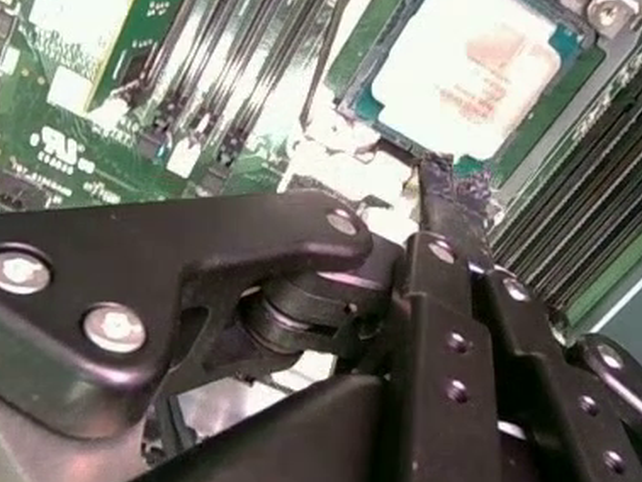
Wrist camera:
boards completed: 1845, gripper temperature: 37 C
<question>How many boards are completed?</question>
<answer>1845 boards are completed.</answer>
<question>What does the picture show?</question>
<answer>A black robotic hand or gripper with metal screws reaches over a green circuit board with a processor and memory slots.</answer>
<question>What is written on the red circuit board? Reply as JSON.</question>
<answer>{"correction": "the circuit board is green, not red", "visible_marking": "a white UL-style logo with small print"}</answer>
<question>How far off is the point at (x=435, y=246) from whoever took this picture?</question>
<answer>Approx. 123 millimetres</answer>
